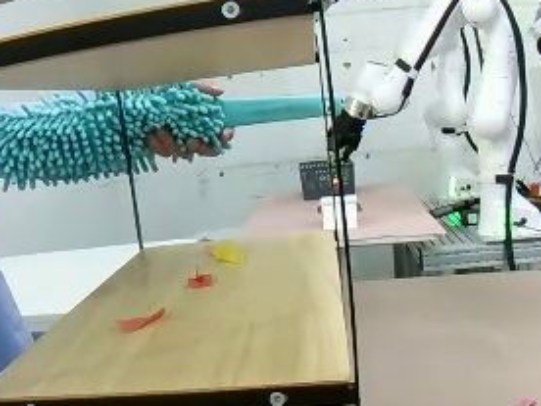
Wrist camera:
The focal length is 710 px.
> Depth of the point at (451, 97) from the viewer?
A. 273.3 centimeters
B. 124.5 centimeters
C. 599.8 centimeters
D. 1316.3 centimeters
A. 273.3 centimeters
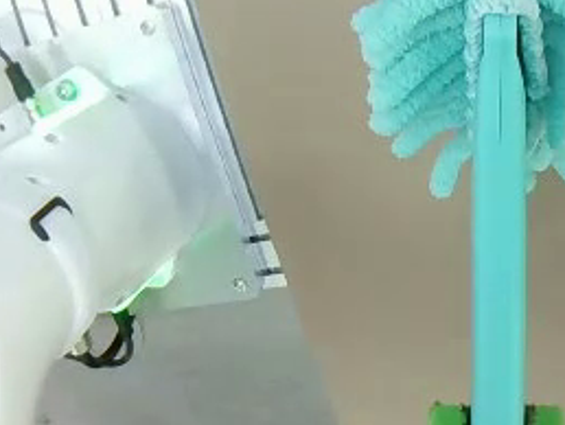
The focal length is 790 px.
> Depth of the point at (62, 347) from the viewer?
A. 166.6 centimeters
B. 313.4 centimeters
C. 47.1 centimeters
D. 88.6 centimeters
C. 47.1 centimeters
